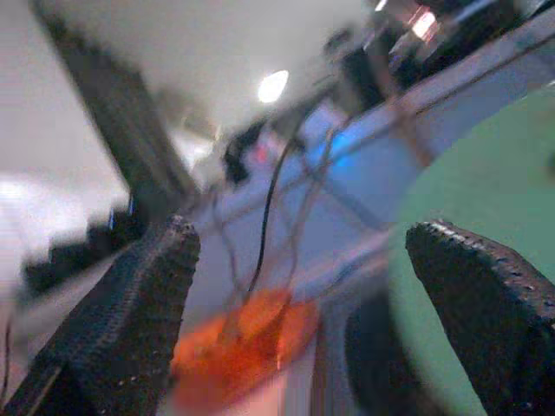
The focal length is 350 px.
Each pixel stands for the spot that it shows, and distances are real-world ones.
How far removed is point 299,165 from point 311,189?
4.7 cm

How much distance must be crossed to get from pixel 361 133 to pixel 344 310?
28.5 cm

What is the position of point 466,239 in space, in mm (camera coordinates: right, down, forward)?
(42, 6, 80)

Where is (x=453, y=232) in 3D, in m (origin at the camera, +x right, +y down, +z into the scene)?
(0.042, 0.005, 0.085)

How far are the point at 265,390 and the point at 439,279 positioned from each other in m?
0.355

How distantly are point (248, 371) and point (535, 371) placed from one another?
16.42 inches

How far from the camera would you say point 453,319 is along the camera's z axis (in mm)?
84

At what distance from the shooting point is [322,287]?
617 millimetres

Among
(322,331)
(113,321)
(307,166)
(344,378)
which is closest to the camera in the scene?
(113,321)

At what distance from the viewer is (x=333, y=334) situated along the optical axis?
0.446 meters

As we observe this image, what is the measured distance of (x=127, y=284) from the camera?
0.225ft

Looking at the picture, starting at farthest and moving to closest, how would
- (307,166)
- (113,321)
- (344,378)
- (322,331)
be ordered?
(307,166) → (322,331) → (344,378) → (113,321)

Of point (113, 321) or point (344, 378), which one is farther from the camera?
point (344, 378)

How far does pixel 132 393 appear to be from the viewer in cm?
6.6

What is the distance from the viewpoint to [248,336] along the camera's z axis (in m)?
0.404

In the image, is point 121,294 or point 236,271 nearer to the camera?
point 121,294

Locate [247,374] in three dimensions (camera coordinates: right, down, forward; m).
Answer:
(-0.041, 0.198, 0.429)

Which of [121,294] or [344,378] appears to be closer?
[121,294]

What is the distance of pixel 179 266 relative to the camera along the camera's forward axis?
89mm

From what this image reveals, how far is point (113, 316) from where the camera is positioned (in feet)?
0.206

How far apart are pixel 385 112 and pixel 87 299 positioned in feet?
1.891

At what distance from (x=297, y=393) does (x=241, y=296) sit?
1.007ft

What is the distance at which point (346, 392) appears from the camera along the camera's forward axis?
0.341 metres
